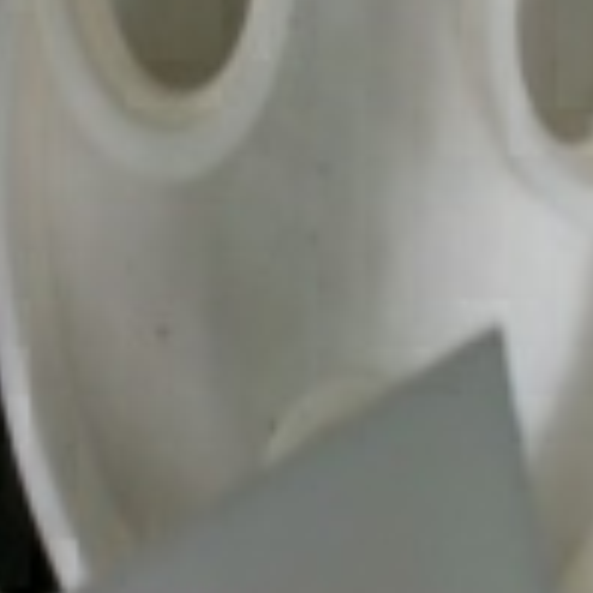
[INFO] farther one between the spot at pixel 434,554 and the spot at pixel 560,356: the spot at pixel 560,356
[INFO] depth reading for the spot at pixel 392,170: 14.2 cm
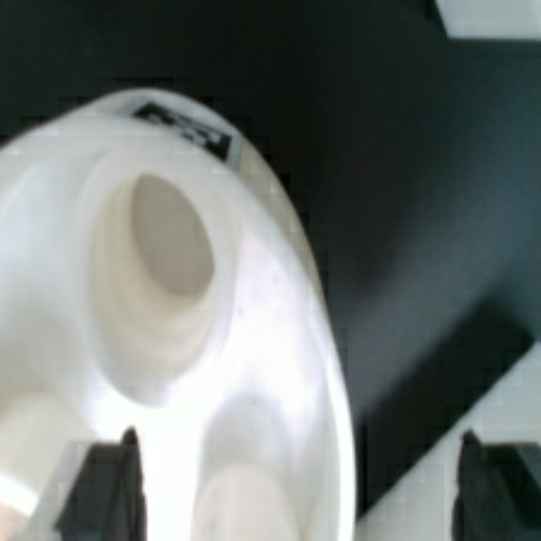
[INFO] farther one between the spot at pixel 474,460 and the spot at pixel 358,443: the spot at pixel 358,443
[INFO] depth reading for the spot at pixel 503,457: 7.3 cm
